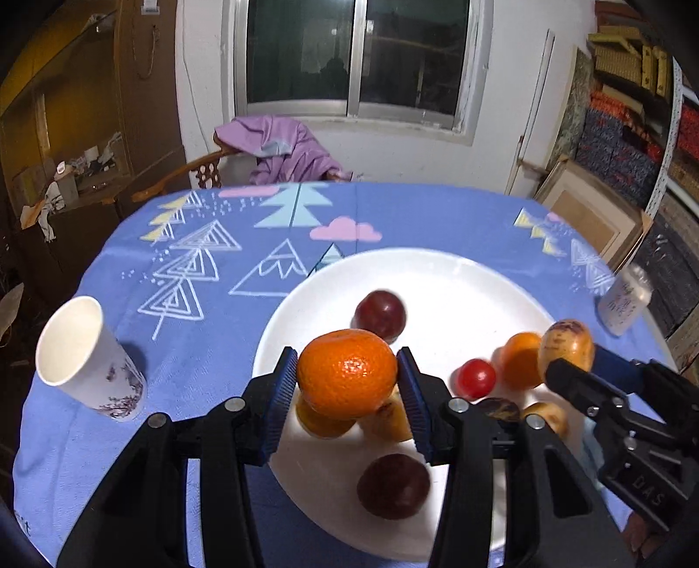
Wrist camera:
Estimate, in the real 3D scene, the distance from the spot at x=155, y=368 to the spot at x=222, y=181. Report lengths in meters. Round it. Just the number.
1.18

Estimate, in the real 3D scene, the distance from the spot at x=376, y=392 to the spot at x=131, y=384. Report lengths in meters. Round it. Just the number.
0.18

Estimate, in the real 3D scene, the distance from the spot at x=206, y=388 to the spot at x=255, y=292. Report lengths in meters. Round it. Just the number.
0.11

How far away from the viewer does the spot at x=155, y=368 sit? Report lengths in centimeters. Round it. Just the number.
18

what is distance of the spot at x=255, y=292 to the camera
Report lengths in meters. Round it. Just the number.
0.25

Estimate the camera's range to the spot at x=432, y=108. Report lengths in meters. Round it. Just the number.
1.07

